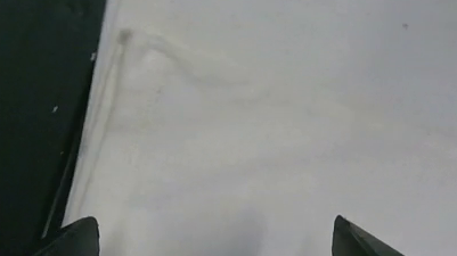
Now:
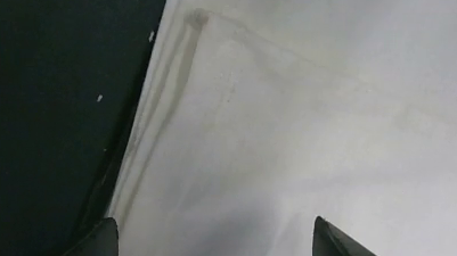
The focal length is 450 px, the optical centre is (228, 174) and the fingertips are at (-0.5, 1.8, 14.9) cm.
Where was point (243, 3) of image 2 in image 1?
[162, 22]
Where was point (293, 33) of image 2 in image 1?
[206, 43]
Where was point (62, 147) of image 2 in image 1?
[26, 151]
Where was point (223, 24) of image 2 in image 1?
[146, 38]
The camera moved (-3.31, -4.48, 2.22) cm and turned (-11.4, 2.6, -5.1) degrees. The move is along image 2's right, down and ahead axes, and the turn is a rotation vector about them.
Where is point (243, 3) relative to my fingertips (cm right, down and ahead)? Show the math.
Same point in image 1: (162, 22)
Lens distortion: small
Corrected for the turn = (162, 22) rotated by (11.4, -2.6, 5.1) degrees = (153, -95)
Parallax in y = -95 - 3 = -98 px
Pixels from centre = -95 - 174 = -269 px
Depth = (focal length * move down - pixels from centre * move ahead) / parallax = (450 * (-4.48) - (-269) * 2.22) / (-98) = (-2016 - (-597.18)) / (-98) = -1418.82 / (-98) = 14.5 cm
Right of the camera = (x - centre x) * depth / focal length = (243 - 228) * 14.5 / 450 = 0.5 cm
Down from the camera = (y - centre y) * depth / focal length = (3 - 174) * 14.5 / 450 = -5.5 cm
Offset = (right, down, depth) - fingertips = (0.5, -5.5, 14.5) - (-0.5, 1.8, 14.9) = (1.0, -7.3, -0.4) cm
Between the fingers? no
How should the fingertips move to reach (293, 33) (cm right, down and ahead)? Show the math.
Same point in image 1: (206, 43)
Lens distortion: small
Corrected for the turn = (206, 43) rotated by (11.4, -2.6, 5.1) degrees = (200, -65)
Parallax in y = -65 - 33 = -98 px
Pixels from centre = -65 - 174 = -239 px
Depth = (focal length * move down - pixels from centre * move ahead) / parallax = (450 * (-4.48) - (-239) * 2.22) / (-98) = (-2016 - (-530.58)) / (-98) = -1485.42 / (-98) = 15.2 cm
Right of the camera = (x - centre x) * depth / focal length = (293 - 228) * 15.2 / 450 = 2.2 cm
Down from the camera = (y - centre y) * depth / focal length = (33 - 174) * 15.2 / 450 = -4.8 cm
Offset = (right, down, depth) - fingertips = (2.2, -4.8, 15.2) - (-0.5, 1.8, 14.9) = (2.7, -6.6, 0.3) cm
Between the fingers? no
